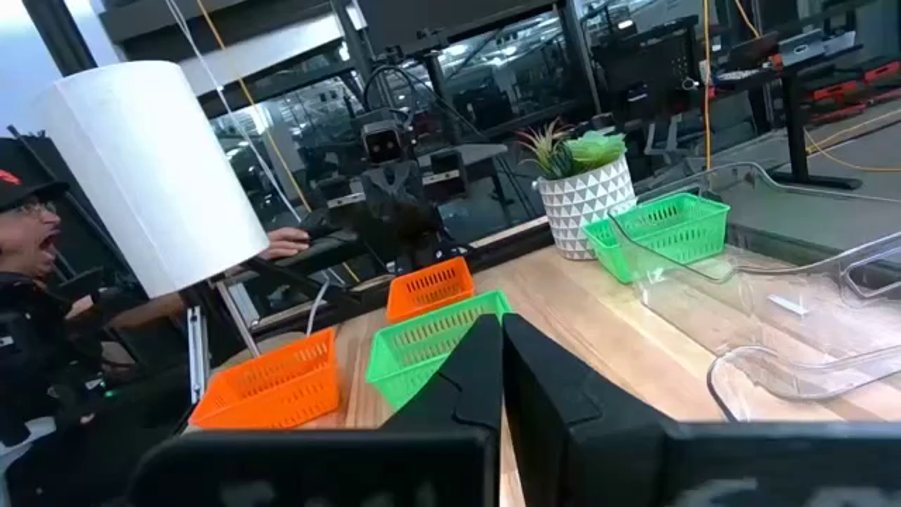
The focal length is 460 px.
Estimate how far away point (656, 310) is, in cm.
47.6
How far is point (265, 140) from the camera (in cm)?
323.9
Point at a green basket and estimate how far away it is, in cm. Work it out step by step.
Pixel: (414, 344)
Opposite edges: (373, 383), (471, 297)
Size in the image = sqrt((471 - 373)^2 + (383 - 297)^2) = 130 px
Actual size ≈ 13.5 cm
Distance from the camera = focal length * actual size / size in the image = 460 * 13.5 / 130 = 47.8 cm
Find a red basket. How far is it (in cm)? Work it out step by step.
Pixel: (439, 286)
Opposite edges: (387, 303), (469, 274)
Size in the image = sqrt((469 - 387)^2 + (303 - 274)^2) = 87 px
Actual size ≈ 11.3 cm
Distance from the camera = focal length * actual size / size in the image = 460 * 11.3 / 87 = 59.7 cm
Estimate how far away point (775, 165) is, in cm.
341.4
